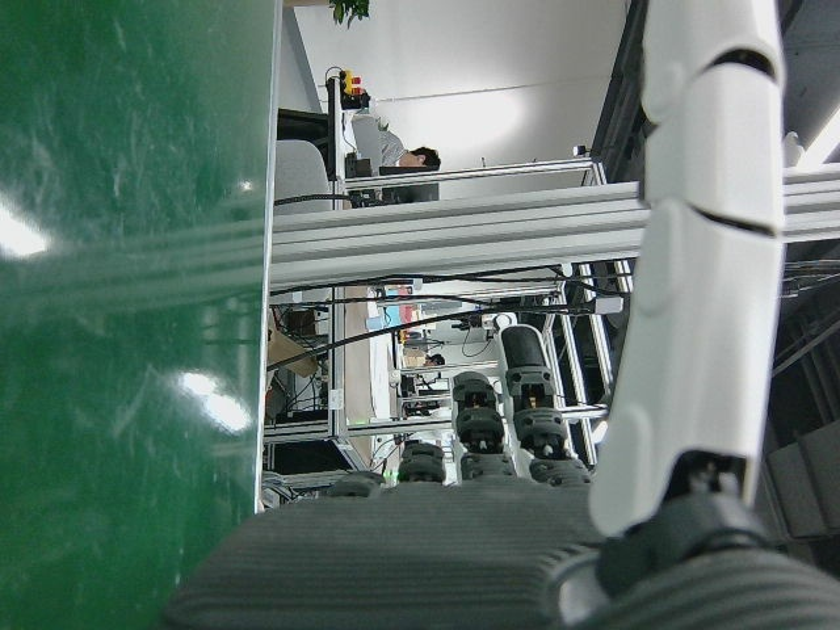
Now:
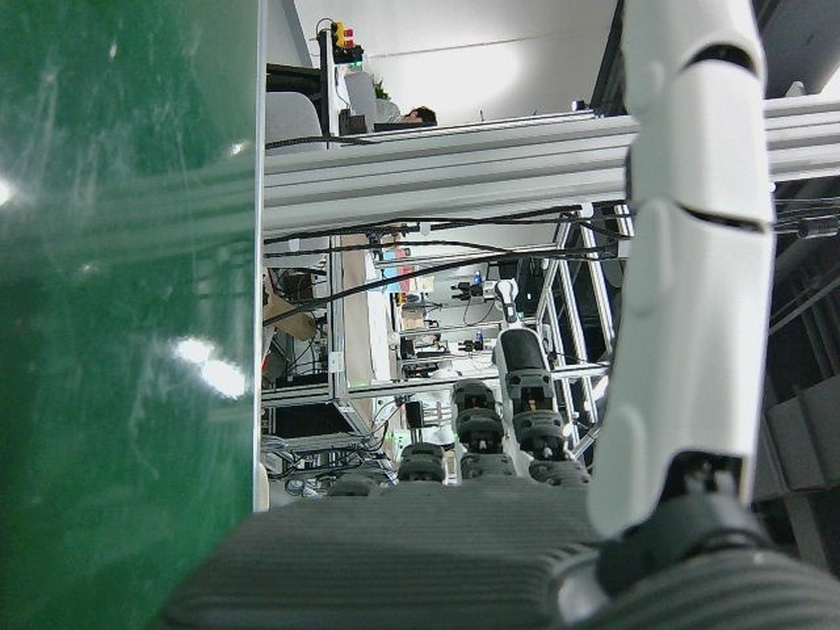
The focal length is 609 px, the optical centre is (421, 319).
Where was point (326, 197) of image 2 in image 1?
[331, 254]
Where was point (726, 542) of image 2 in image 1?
on the gripper
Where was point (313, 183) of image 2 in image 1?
[319, 241]
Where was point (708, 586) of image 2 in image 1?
on the gripper
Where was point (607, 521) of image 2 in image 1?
on the gripper
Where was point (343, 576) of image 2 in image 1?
on the gripper
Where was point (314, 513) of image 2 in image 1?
on the gripper
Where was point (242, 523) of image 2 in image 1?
on the gripper
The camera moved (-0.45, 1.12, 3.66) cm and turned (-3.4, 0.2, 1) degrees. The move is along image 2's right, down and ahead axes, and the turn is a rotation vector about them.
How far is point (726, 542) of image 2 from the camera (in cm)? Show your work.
Same point in image 1: it moves with the camera, so can't triangulate
Estimated depth ≈ 6.5 cm
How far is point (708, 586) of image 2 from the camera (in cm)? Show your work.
Same point in image 1: it moves with the camera, so can't triangulate
Estimated depth ≈ 6.3 cm
